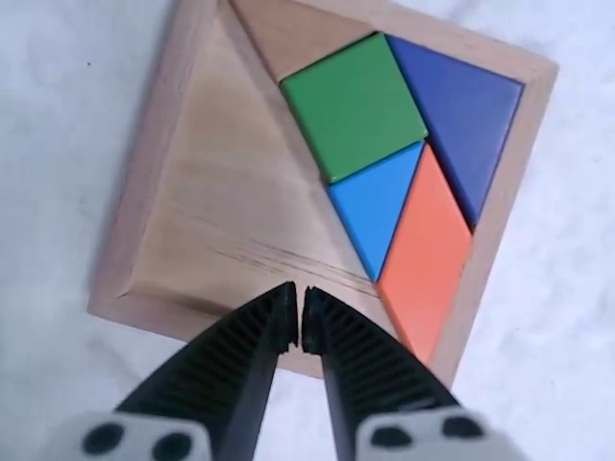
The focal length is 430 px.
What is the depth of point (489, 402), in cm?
15.2
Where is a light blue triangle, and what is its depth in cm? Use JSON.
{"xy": [380, 202], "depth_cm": 13.5}
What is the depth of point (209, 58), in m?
0.137
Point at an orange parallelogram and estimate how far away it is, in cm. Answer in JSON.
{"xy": [428, 260], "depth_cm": 13.8}
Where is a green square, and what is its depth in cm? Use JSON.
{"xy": [355, 105], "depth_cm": 13.3}
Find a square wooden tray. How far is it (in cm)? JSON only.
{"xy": [203, 231], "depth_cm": 14.0}
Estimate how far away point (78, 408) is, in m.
0.141
